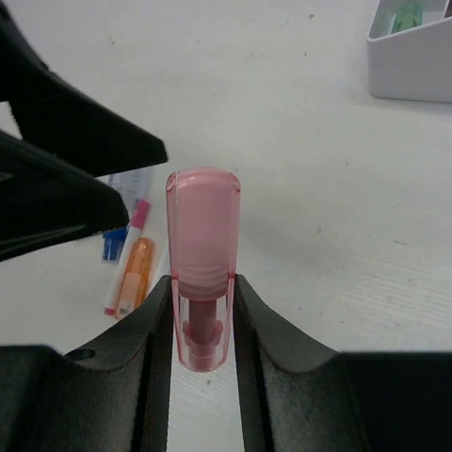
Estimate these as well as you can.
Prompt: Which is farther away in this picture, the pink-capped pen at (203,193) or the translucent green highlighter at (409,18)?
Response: translucent green highlighter

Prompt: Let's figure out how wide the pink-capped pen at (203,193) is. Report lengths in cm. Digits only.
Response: 2.5

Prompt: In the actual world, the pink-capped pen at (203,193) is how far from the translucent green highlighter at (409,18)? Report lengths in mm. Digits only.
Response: 312

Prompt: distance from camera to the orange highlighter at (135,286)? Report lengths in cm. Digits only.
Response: 35.8

